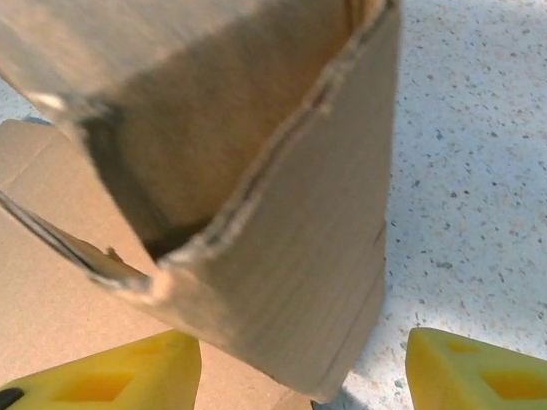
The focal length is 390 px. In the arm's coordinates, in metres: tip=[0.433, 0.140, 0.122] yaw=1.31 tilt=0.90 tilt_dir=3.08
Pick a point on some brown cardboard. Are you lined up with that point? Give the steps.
Brown cardboard: at (42, 318)
Where the gripper would land if lowered vertically: (354, 361)
Offset right in the picture ≈ -0.199 m
Offset up in the picture ≈ 0.028 m
Picture right, in the arm's axes = (cos(yaw), sin(yaw)) = (cos(1.31), sin(1.31)) = (0.258, 0.966)
Picture up, in the arm's axes = (-sin(yaw), cos(yaw)) = (-0.966, 0.258)
Move = offset right × picture right + offset up × picture up = -0.199 × (0.258, 0.966) + 0.028 × (-0.966, 0.258) = (-0.078, -0.185) m
New position = tip + move = (0.433, 0.140) + (-0.078, -0.185) = (0.355, -0.045) m
Distance to move = √((-0.078)² + (-0.185)²) = 0.201 m
Lined up (within 0.02 m)? 0.201 ≥ 0.02, so no
